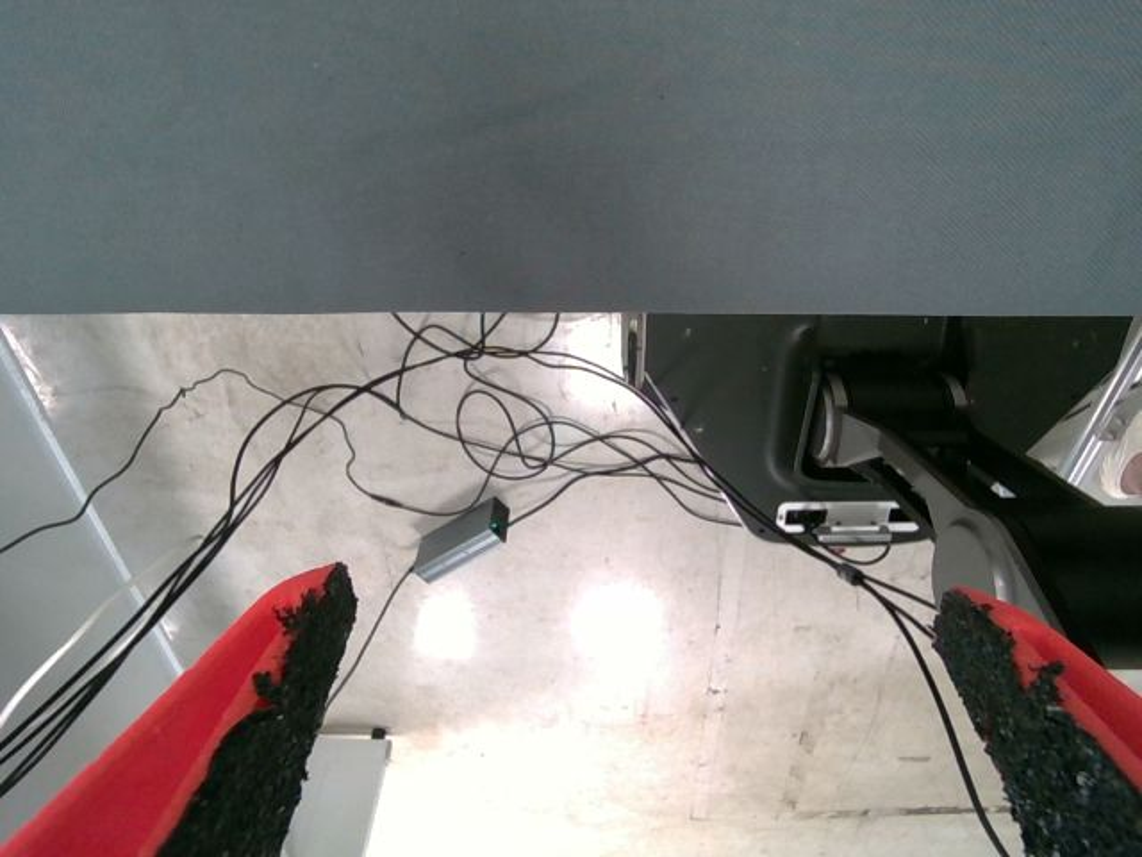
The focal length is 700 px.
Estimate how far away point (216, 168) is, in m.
0.20
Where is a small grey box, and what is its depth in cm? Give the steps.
Position in the image: (461, 540)
Endpoints: (411, 568), (509, 513)
Apparent size = √((509 - 411)² + (568 - 513)²) = 112 px
Real size ≈ 22.8 cm
Depth = focal length · real size / apparent size = 700 · 22.8 / 112 = 142.5 cm
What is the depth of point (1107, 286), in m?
0.21
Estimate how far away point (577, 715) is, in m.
1.89
